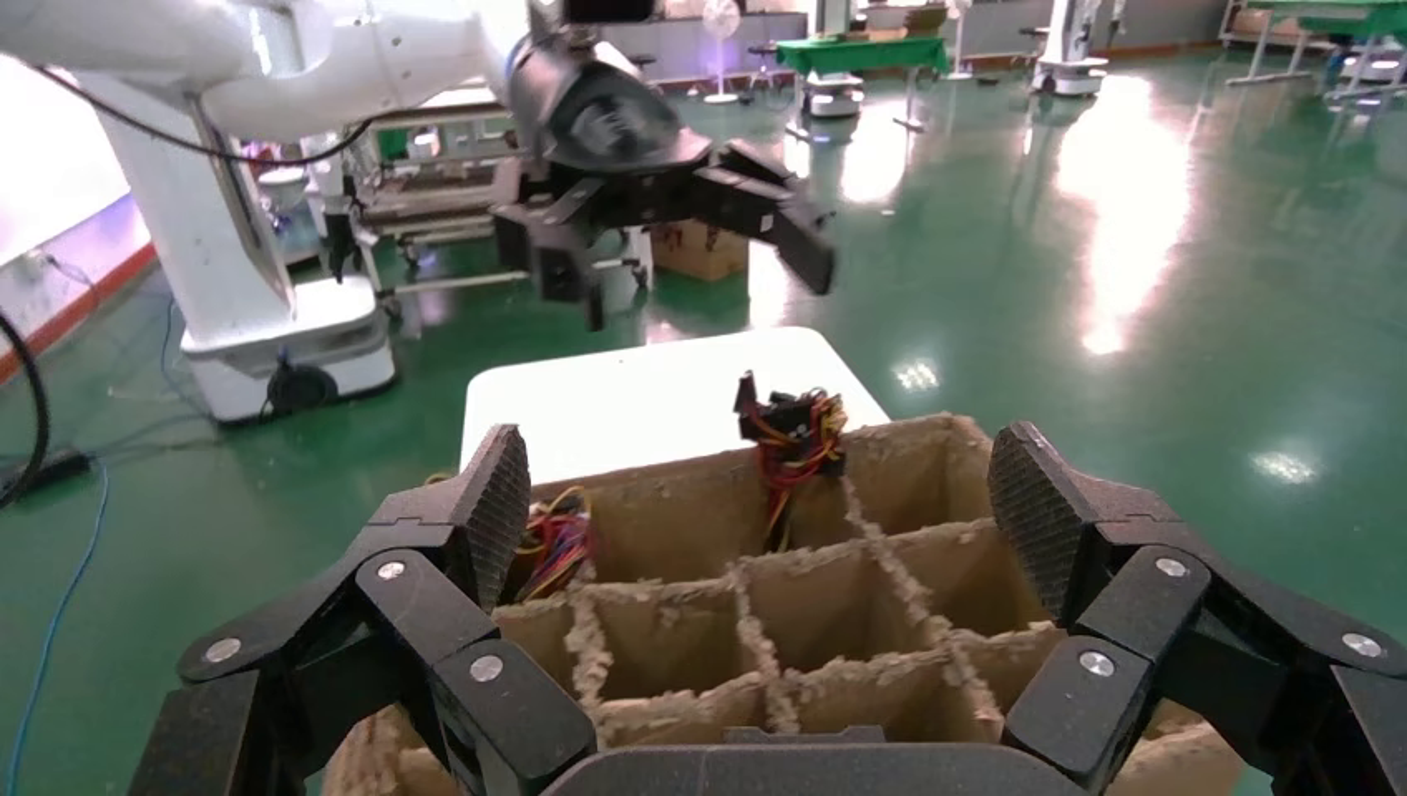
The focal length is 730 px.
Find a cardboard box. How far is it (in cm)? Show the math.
Pixel: (701, 252)
Edges: (650, 237), (748, 264)
Span in pixels = √((748 − 650)² + (264 − 237)²) = 102 px
Physical span ≈ 48.9 cm
Distance from the camera = focal length × physical span / span in pixels = 730 × 48.9 / 102 = 350.0 cm
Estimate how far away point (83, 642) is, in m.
1.663
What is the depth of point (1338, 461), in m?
2.017
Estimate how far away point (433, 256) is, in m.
3.685
